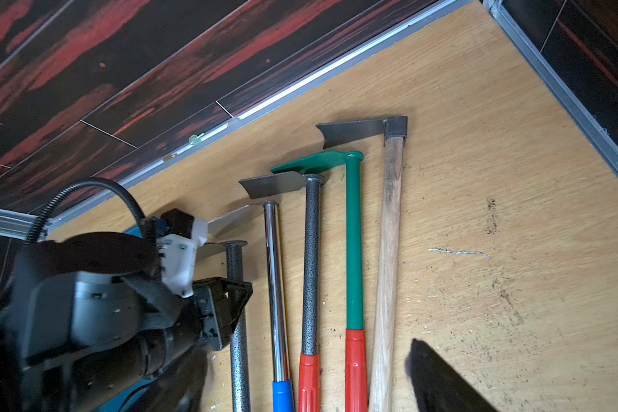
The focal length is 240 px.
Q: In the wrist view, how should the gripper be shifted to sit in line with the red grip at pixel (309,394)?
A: 0.9 cm right, 23.1 cm down
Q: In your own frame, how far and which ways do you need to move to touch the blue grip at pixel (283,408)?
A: 2.3 cm left, 25.1 cm down, 11.2 cm forward
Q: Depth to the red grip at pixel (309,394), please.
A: about 30.3 cm
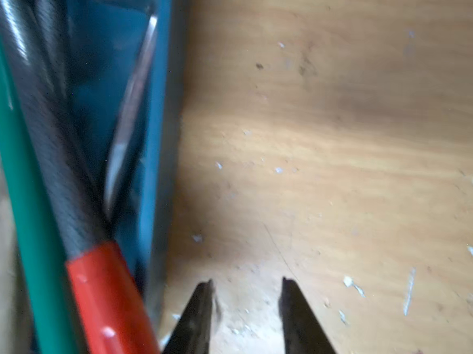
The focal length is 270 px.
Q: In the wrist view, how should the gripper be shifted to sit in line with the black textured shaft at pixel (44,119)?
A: 9.9 cm left, 3.7 cm up
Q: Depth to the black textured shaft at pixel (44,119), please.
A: about 13.6 cm
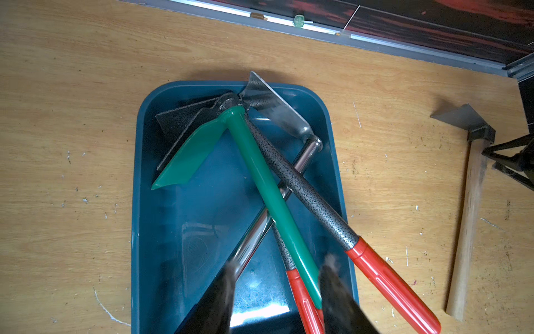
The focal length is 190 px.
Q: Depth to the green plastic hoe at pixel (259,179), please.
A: about 21.4 cm
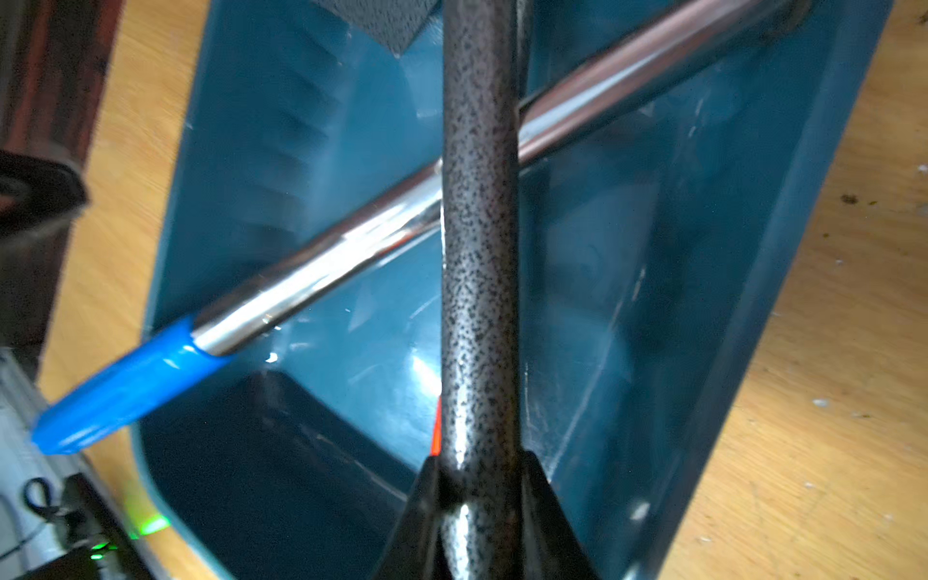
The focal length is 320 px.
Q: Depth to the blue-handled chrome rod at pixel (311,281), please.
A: about 12.8 cm
